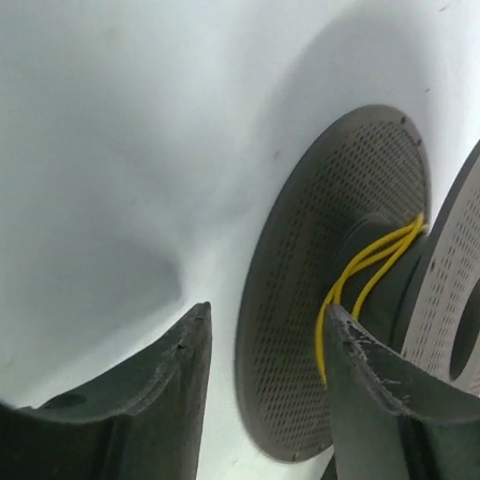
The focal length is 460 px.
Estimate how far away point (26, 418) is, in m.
0.042
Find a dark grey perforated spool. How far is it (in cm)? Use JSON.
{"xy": [359, 174], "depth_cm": 22.0}
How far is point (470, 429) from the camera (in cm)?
4.5
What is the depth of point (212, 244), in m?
0.160
